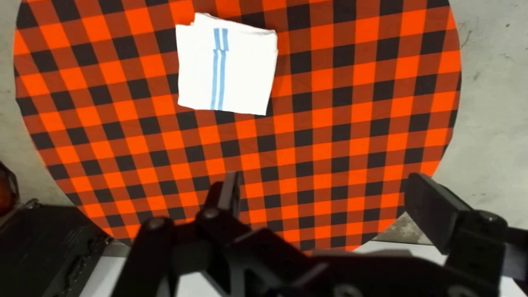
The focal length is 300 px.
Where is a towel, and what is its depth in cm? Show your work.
Pixel: (228, 52)
Edge pixels: (178, 59), (275, 67)
Span in the image = √((275 - 178)² + (67 - 59)²) = 97 px
Physical span ≈ 17.2 cm
Depth = focal length × physical span / span in the image = 300 × 17.2 / 97 = 53.2 cm
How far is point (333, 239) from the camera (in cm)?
78.7
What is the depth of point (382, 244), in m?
1.733
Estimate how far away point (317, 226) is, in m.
0.765
